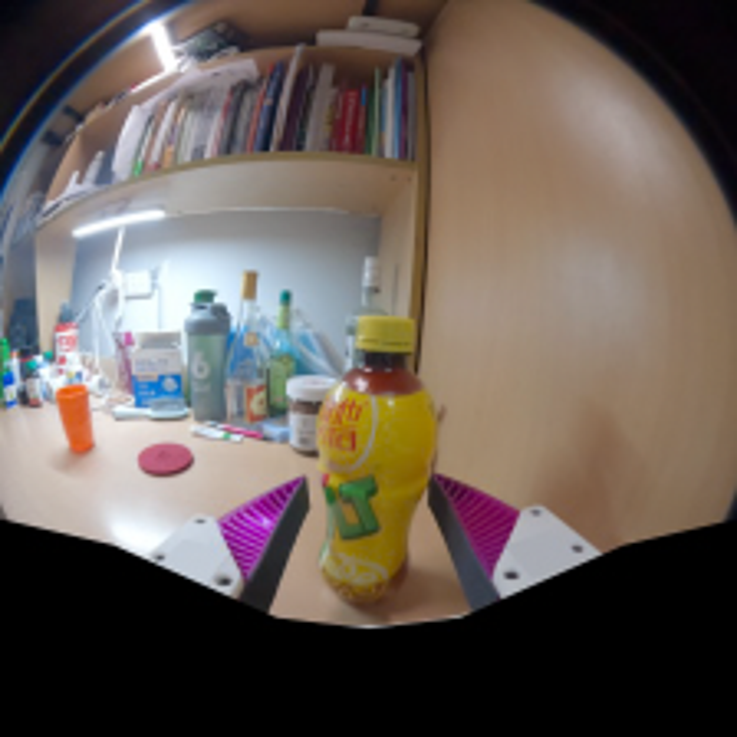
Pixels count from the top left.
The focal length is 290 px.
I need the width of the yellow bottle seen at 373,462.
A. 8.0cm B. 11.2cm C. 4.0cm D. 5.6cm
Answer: D
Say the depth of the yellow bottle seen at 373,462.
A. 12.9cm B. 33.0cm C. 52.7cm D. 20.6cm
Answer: A
